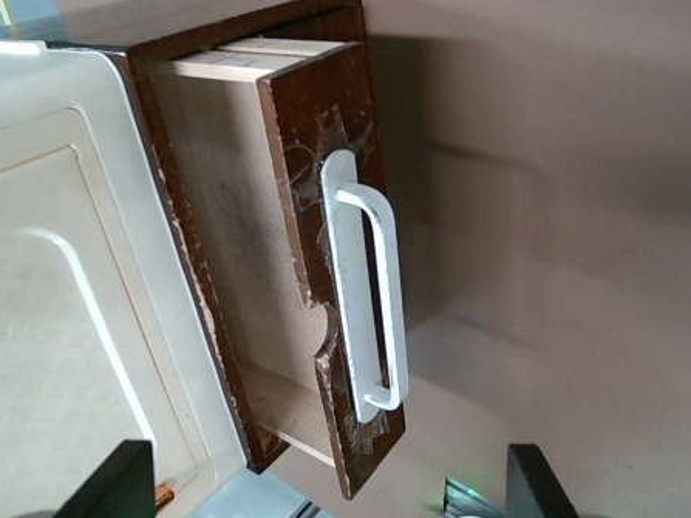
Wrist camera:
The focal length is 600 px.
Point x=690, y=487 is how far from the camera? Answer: About 49.4 cm.
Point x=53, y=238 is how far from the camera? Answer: About 34.0 cm.
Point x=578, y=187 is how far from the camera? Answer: About 42.5 cm.
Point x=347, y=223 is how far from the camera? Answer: About 36.7 cm.
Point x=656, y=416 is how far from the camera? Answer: About 48.2 cm.
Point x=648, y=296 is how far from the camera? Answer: About 43.1 cm.
